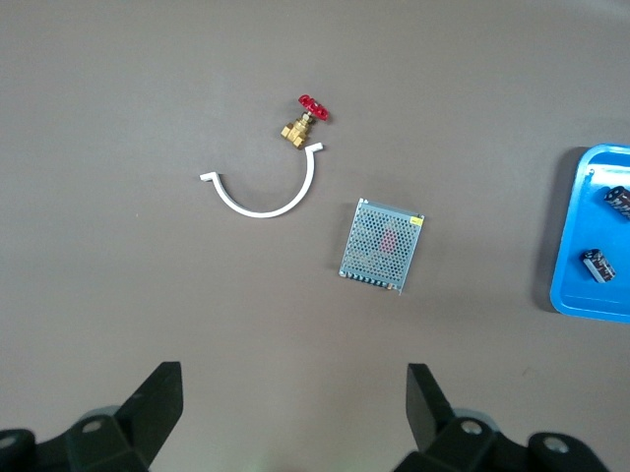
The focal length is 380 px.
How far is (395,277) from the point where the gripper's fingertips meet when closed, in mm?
447

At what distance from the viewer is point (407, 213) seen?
2.010 ft

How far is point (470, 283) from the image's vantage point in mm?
622

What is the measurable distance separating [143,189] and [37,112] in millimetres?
213

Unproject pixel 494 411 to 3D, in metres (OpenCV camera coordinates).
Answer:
(0.303, 0.295, 0.651)

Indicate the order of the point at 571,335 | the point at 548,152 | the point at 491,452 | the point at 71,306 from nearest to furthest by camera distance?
the point at 491,452 → the point at 548,152 → the point at 571,335 → the point at 71,306

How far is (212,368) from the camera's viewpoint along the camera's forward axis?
26.35 inches

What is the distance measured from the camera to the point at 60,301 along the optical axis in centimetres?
66.8

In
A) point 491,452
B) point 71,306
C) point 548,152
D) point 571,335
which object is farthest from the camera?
point 71,306

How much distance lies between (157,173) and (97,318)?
280 millimetres

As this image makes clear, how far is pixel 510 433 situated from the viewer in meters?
0.655

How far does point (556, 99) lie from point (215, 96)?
1.730 ft

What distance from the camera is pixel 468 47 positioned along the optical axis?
57.2 cm

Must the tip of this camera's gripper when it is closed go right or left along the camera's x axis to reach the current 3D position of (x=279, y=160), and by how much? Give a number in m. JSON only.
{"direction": "left", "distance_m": 0.052}

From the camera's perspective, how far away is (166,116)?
0.612m

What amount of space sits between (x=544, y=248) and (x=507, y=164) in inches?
5.84

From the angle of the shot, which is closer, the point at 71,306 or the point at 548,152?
the point at 548,152

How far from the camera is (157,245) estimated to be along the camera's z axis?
0.644 metres

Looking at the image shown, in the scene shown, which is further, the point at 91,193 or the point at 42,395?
the point at 42,395

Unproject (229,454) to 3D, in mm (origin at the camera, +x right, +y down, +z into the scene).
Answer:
(-161, 392, 691)

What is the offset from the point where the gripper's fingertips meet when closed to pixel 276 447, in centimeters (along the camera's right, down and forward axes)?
(-6.6, 31.3, 51.9)

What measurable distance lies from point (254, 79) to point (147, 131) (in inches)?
7.67

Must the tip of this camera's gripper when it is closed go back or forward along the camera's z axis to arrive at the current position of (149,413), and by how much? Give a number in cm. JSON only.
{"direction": "back", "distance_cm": 4.2}

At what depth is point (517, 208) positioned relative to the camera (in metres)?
0.601

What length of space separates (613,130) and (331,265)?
1.577 ft

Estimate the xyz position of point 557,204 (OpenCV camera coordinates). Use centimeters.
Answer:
(37.7, -5.7, 59.6)

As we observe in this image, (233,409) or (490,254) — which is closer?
(490,254)
